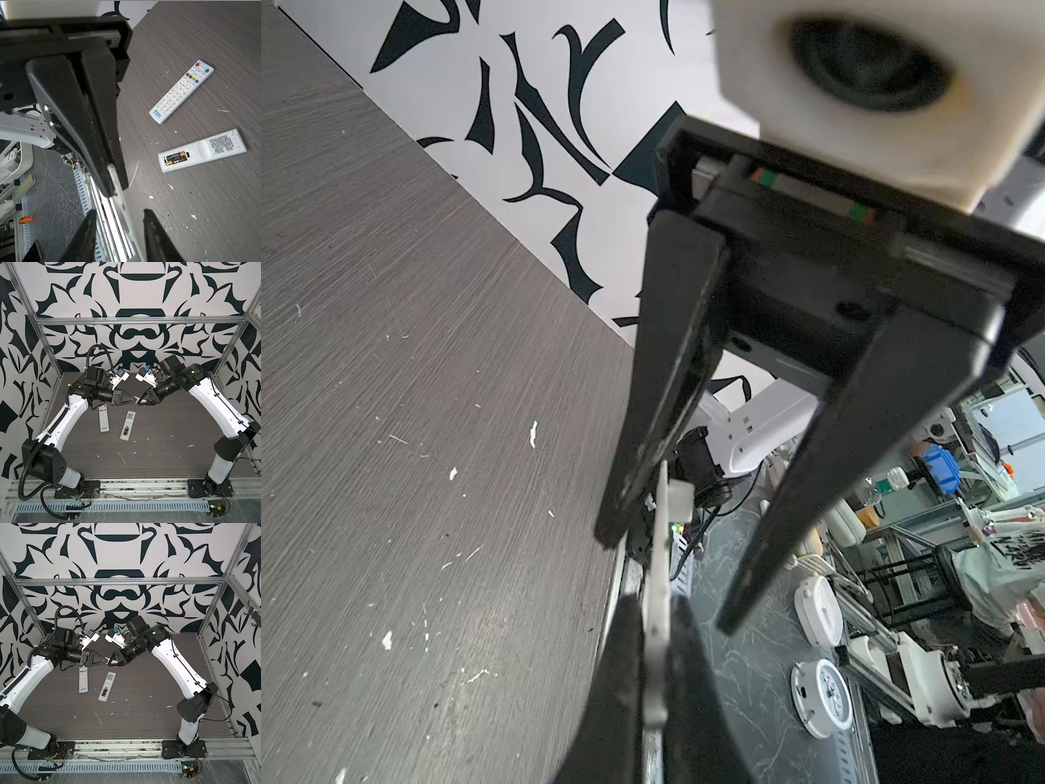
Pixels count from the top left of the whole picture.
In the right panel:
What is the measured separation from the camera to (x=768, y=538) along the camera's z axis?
0.101 m

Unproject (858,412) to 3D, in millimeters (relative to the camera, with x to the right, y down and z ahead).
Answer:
(45, 4, 96)

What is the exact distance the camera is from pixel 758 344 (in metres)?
0.145

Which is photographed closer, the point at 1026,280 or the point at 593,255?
the point at 1026,280

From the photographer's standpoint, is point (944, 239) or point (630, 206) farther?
point (630, 206)

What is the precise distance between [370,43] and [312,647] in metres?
0.699

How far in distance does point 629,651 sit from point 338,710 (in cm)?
33.5

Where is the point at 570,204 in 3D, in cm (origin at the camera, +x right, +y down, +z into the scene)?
(-13.5, -28.7, 69.8)

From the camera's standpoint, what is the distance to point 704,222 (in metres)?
0.108

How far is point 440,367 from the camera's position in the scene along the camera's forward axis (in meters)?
0.469

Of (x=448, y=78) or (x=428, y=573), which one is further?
(x=448, y=78)

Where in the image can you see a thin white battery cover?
[660,583]

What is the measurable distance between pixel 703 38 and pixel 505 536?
0.609m

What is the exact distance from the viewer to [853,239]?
99 mm

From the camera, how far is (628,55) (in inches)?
22.45

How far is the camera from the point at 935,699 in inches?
35.47

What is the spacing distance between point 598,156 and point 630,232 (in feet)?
0.385

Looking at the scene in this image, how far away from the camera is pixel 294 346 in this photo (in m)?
0.371
